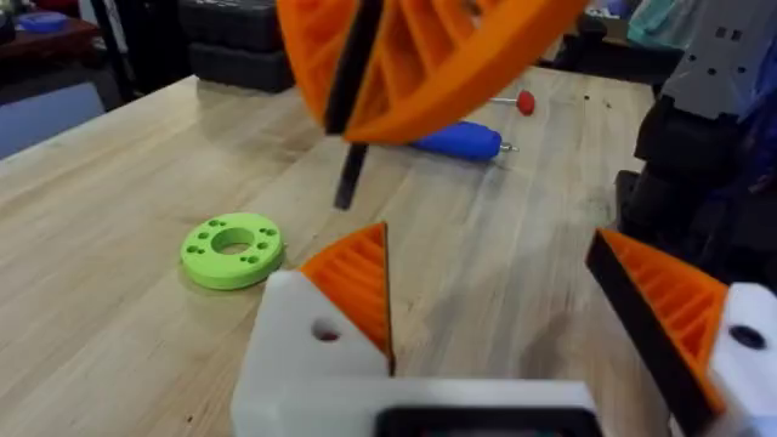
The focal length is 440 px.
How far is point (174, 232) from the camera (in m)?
0.44
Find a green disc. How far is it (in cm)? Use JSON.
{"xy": [233, 247], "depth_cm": 42.3}
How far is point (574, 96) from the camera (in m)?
0.79
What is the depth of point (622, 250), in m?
0.17
